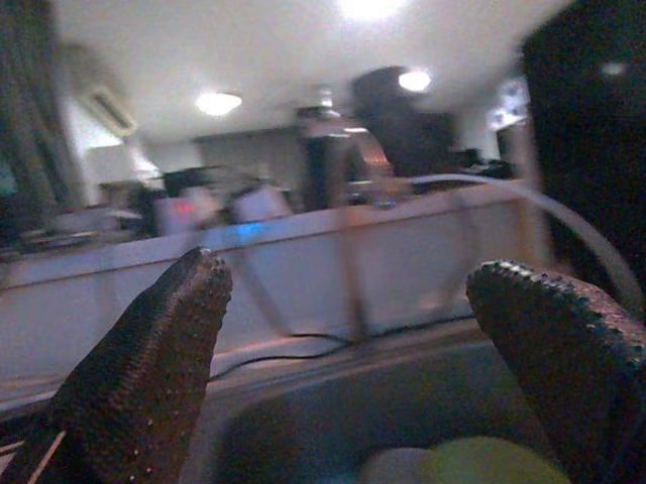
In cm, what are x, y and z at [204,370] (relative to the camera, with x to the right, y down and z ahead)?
(-2.5, 2.7, 8.4)

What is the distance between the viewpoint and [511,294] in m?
0.086

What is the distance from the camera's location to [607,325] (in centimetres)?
6.3

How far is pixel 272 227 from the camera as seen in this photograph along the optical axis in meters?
0.629

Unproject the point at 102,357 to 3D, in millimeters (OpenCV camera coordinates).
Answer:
(-34, 18, 63)

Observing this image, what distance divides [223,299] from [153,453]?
41mm

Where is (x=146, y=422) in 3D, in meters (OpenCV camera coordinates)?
(-0.027, 0.028, 0.061)

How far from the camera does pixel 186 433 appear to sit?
74mm

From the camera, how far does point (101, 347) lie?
2.57 inches

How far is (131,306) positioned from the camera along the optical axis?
0.075m

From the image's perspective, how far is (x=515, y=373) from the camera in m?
0.087

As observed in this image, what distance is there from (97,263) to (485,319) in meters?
0.609

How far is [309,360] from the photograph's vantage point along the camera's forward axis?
2.123 feet

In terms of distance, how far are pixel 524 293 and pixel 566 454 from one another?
29 mm

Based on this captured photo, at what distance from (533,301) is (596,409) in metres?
0.021

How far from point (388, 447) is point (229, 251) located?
1.226 ft

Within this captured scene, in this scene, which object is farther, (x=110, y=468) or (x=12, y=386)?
(x=12, y=386)

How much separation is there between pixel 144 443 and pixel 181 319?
0.021 metres

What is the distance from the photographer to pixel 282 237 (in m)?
0.632

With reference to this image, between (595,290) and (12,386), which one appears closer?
(595,290)

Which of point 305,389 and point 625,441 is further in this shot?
point 305,389
